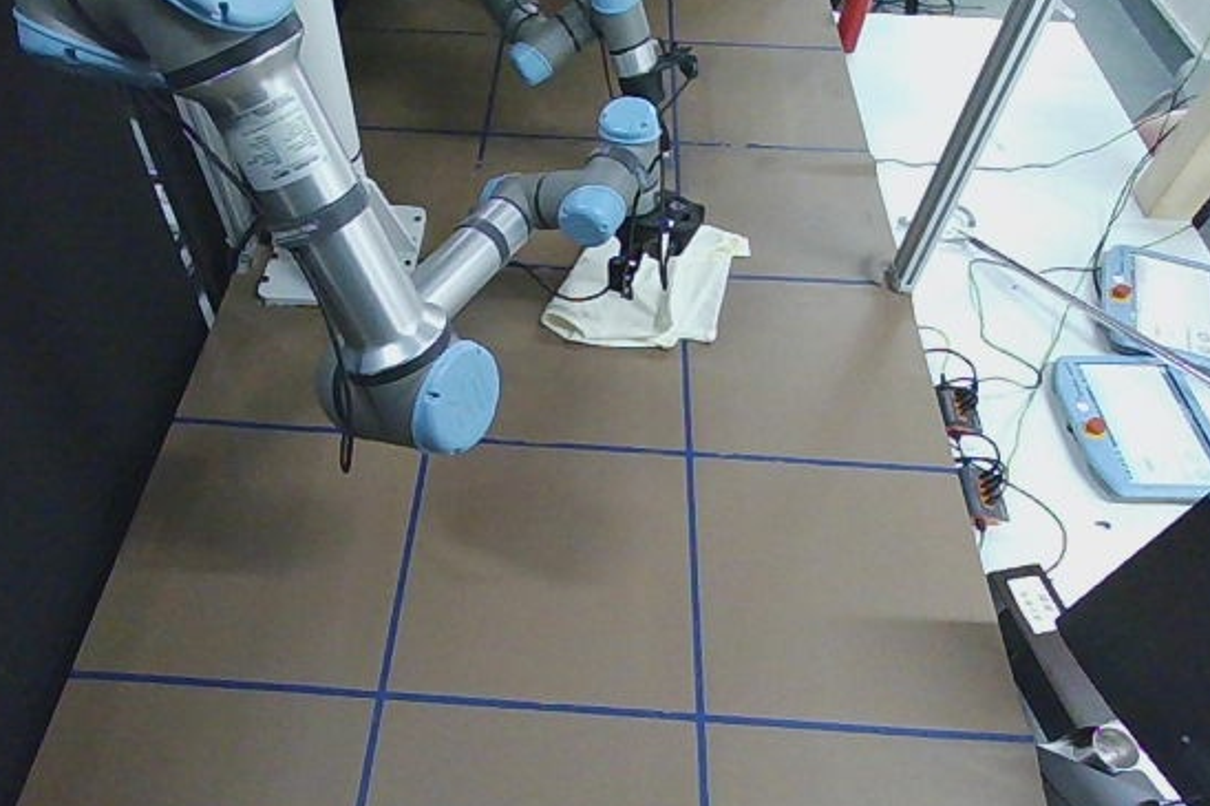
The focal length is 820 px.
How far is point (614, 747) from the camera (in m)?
0.985
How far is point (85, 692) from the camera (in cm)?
102.1
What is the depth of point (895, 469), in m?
1.221
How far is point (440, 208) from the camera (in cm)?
156.8
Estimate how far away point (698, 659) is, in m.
1.048
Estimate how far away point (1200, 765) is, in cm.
88.5
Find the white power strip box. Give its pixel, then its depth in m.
(1038, 606), 1.131 m
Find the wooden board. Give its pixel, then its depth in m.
(1202, 146), 1.589 m
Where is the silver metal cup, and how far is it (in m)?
(1113, 745), 1.065 m
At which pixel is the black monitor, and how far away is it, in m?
(1164, 634), 0.864 m
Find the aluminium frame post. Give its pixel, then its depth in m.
(974, 115), 1.166 m
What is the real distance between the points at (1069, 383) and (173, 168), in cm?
154.3
